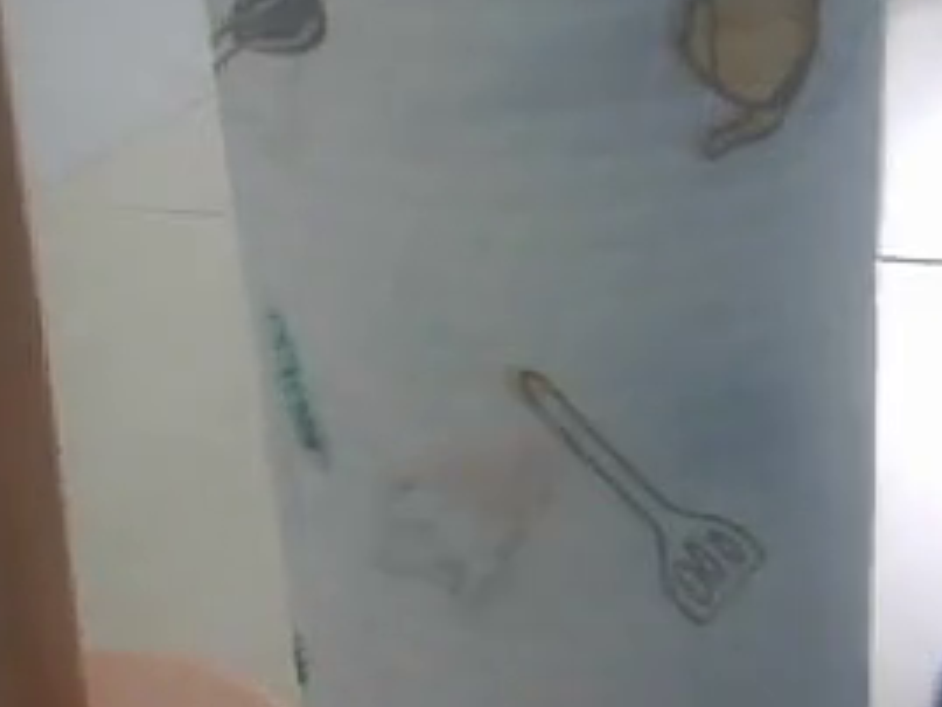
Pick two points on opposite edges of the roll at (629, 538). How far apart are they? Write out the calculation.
Physical size ~ 7.5 cm
Endpoints: (285, 538), (870, 538)
Size in pixels = 870 - 285 = 585 px
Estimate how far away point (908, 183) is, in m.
0.822
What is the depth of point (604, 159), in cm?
18.0
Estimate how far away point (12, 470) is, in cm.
34.8
